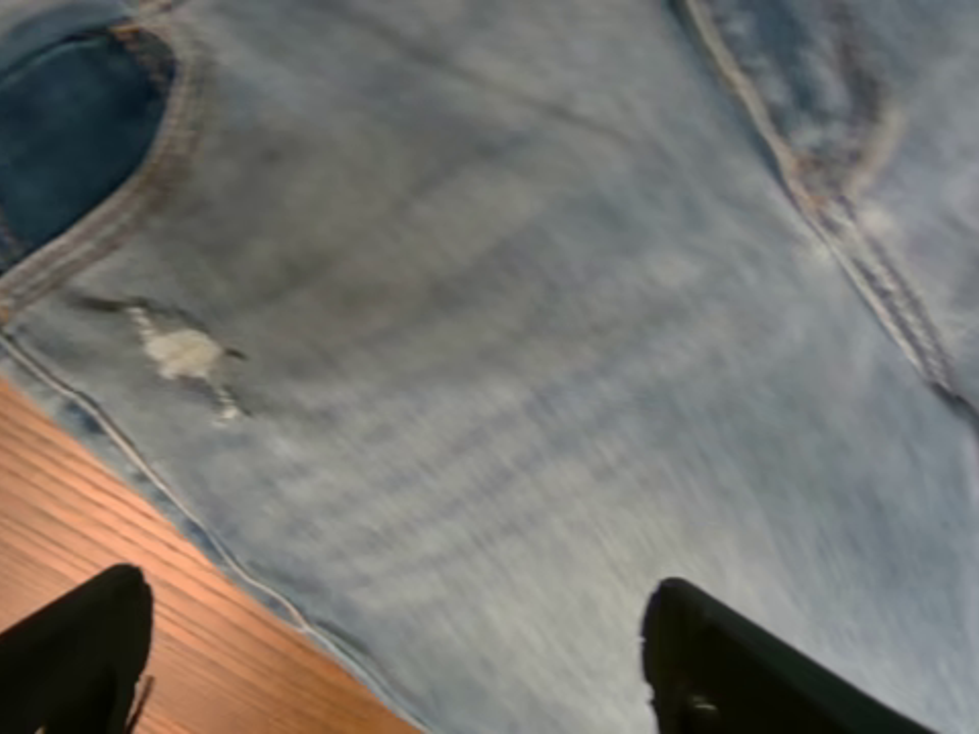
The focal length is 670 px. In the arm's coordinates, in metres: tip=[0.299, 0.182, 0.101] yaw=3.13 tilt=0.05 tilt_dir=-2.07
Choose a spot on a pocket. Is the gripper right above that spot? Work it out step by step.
Pocket: pixel (21, 141)
Where the gripper would land: (390, 332)
Gap right in the image ≈ -0.097 m
Gap up in the image ≈ 0.054 m
Image right, in the arm's axes = (cos(yaw), sin(yaw)) = (cos(3.13), sin(3.13)) = (-1.000, 0.012)
Image up, in the arm's axes = (-sin(yaw), cos(yaw)) = (-0.012, -1.000)
Move = gap right × image right + gap up × image up = -0.097 × (-1.000, 0.012) + 0.054 × (-0.012, -1.000) = (0.096, -0.055) m
New position = tip + move = (0.299, 0.182) + (0.096, -0.055) = (0.395, 0.127) m
Distance to move = √(0.096² + (-0.055)²) = 0.111 m
Lined up (within 0.02 m)? 0.111 ≥ 0.02, so no
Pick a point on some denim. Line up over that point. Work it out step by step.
Denim: pixel (519, 296)
Where the gripper would land: (390, 332)
Gap right in the image ≈ 0.038 m
Gap up in the image ≈ 0.011 m
Image right, in the arm's axes = (cos(yaw), sin(yaw)) = (cos(3.13), sin(3.13)) = (-1.000, 0.012)
Image up, in the arm's axes = (-sin(yaw), cos(yaw)) = (-0.012, -1.000)
Move = gap right × image right + gap up × image up = 0.038 × (-1.000, 0.012) + 0.011 × (-0.012, -1.000) = (-0.038, -0.011) m
New position = tip + move = (0.299, 0.182) + (-0.038, -0.011) = (0.261, 0.171) m
Distance to move = √((-0.038)² + (-0.011)²) = 0.040 m
Lined up already (within 0.02 m)? 0.040 ≥ 0.02, so no
